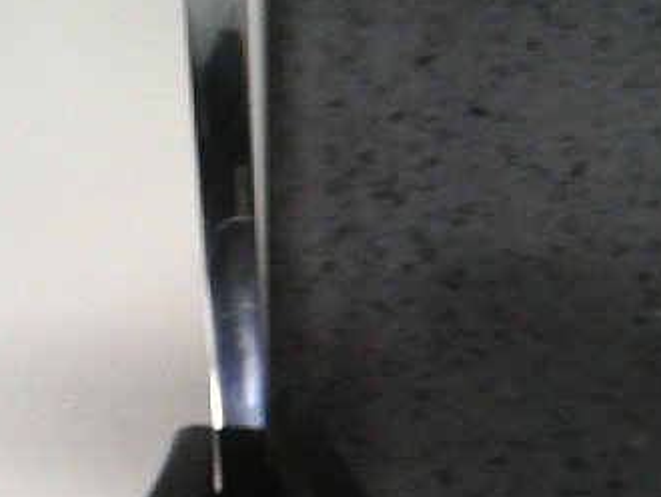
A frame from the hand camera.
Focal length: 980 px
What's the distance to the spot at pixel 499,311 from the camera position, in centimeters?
It's about 19.4 centimeters away.
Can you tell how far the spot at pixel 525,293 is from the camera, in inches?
The spot at pixel 525,293 sits about 7.6 inches away.
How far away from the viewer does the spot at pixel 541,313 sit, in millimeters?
194 millimeters from the camera.
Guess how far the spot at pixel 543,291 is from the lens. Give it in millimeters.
Around 194 millimeters.
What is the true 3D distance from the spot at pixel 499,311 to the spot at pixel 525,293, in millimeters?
Estimated: 6 millimeters.
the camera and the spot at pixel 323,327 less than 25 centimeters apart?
Yes
